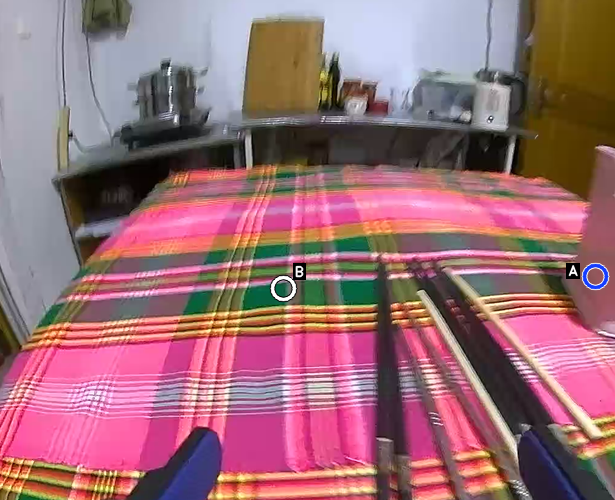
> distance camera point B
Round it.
Roughly 12 inches
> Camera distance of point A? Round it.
Roughly 10 inches
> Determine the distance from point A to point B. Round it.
Roughly 10 inches
